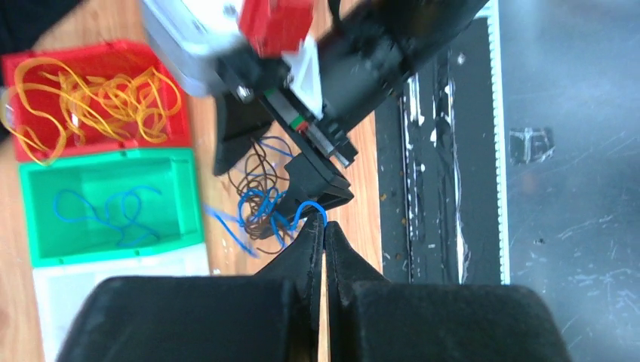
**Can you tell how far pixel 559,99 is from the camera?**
42.1 cm

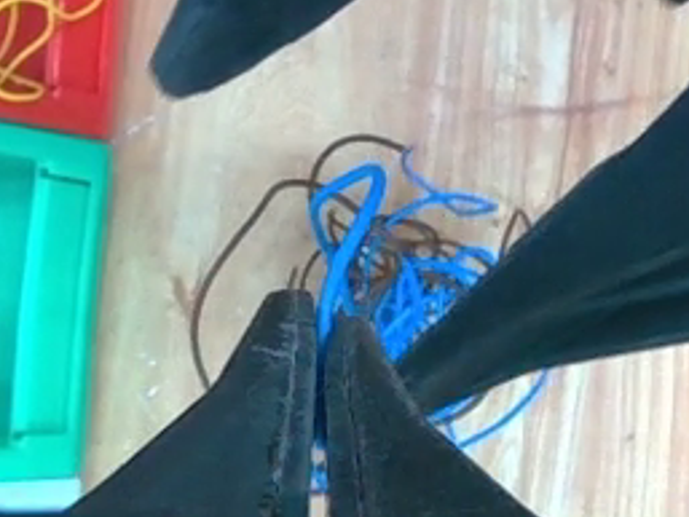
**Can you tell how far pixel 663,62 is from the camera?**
44.2 cm

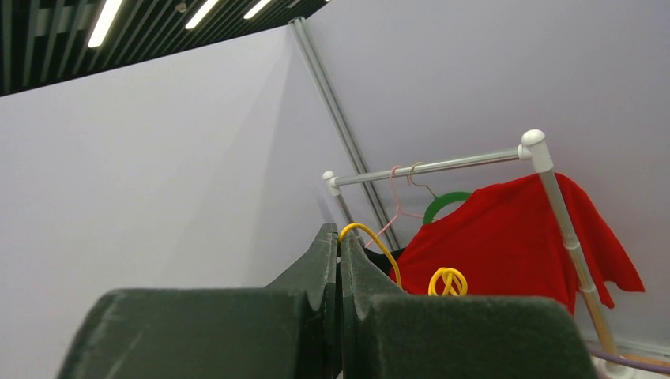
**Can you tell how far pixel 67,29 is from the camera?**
278.1 cm

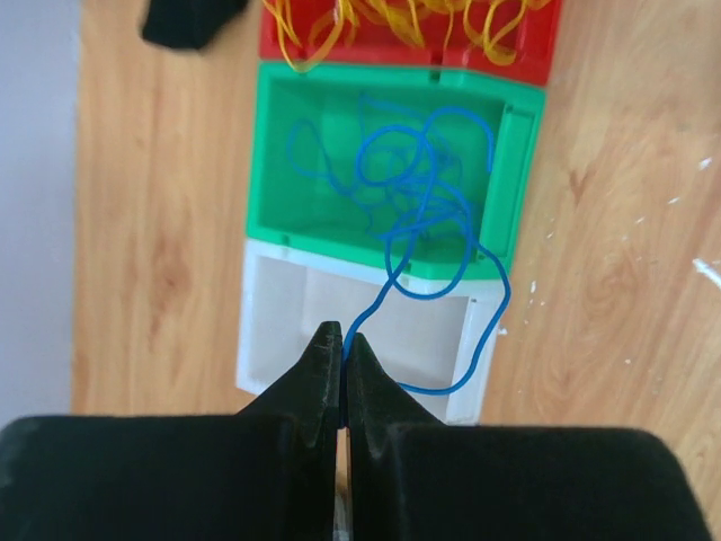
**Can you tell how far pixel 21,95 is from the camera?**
46.0 cm

